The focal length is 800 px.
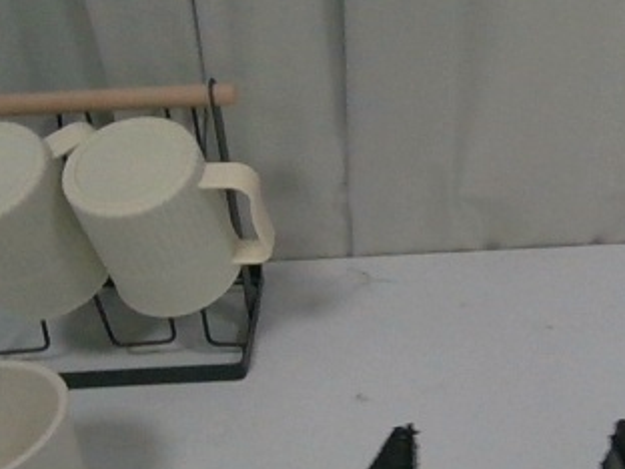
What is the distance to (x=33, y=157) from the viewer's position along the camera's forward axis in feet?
1.479

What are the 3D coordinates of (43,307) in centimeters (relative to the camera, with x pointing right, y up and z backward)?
(-15.8, -4.4, -49.4)

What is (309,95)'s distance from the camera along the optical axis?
566 mm

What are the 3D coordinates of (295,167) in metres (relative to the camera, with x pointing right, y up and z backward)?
(-0.011, 0.050, -0.601)

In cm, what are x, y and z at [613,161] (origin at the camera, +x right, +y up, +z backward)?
(23.0, 5.6, -59.0)

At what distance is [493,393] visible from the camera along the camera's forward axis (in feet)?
1.625

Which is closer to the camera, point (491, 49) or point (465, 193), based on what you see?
point (491, 49)

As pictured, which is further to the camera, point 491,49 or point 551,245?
point 551,245

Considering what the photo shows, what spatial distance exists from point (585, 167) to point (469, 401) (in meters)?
0.218

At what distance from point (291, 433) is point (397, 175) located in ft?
0.717

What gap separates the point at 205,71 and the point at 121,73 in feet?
0.183

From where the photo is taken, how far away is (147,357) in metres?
0.550

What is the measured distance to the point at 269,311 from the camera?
0.596 metres

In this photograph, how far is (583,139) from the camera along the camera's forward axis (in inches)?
22.79

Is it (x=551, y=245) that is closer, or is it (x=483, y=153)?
(x=483, y=153)

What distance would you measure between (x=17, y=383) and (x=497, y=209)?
1.215 feet

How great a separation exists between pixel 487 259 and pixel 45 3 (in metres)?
0.368

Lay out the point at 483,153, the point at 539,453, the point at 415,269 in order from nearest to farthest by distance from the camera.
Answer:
the point at 539,453 < the point at 483,153 < the point at 415,269

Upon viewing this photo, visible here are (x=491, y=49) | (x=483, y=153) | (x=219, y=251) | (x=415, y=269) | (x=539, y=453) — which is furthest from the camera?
(x=415, y=269)

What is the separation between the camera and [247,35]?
54.3cm

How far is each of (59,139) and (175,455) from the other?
19.3 centimetres

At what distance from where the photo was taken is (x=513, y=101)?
22.19 inches

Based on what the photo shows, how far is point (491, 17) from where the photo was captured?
0.529 meters
